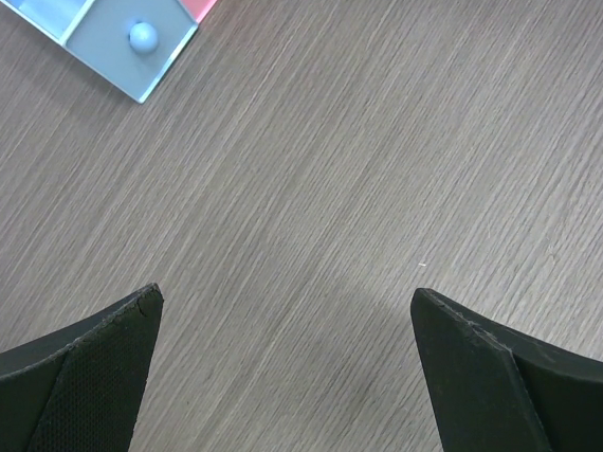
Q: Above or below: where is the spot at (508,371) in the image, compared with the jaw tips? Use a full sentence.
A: The spot at (508,371) appears below the jaw tips in the image.
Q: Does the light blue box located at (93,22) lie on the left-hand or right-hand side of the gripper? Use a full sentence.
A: In this image, the light blue box sits on the gripper's left.
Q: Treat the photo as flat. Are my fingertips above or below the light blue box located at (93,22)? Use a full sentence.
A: The fingertips appear below the light blue box located at (93,22) in the photo.
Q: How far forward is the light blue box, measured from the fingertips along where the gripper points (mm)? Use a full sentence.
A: To be level with the light blue box, the gripper must still advance 176 mm.
